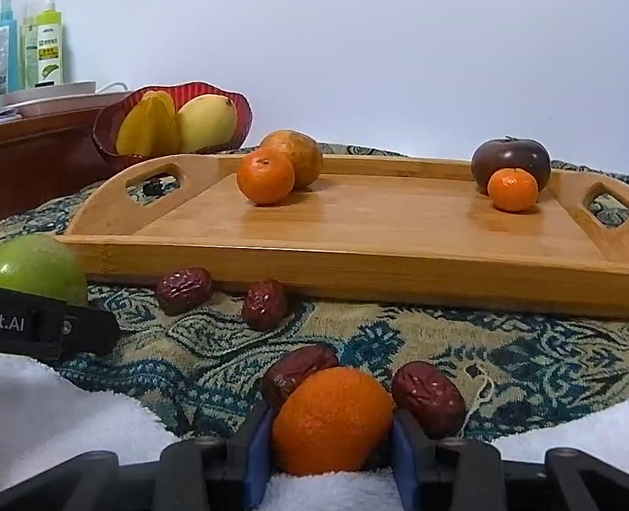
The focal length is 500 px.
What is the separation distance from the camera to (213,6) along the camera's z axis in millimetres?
804

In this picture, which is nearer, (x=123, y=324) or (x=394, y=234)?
(x=123, y=324)

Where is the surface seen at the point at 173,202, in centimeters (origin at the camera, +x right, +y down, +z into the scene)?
(-11.0, -4.2, 38.3)

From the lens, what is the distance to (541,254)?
0.890 feet

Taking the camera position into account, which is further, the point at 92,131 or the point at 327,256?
the point at 92,131

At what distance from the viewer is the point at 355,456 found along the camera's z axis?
0.115 m

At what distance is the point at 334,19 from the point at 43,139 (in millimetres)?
489

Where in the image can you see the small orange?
(333, 421)

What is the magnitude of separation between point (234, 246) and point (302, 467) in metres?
0.143

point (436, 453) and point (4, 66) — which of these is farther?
point (4, 66)

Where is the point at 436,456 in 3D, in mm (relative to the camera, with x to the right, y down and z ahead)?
(25, 41, 97)

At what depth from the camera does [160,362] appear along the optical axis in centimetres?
20.1

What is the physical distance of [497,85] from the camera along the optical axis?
2.457 feet

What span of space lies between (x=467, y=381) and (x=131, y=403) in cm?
12.9

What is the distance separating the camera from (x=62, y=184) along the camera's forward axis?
2.115ft

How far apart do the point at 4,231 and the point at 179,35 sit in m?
0.554

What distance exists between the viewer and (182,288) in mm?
235

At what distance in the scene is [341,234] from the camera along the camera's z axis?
30.7 cm
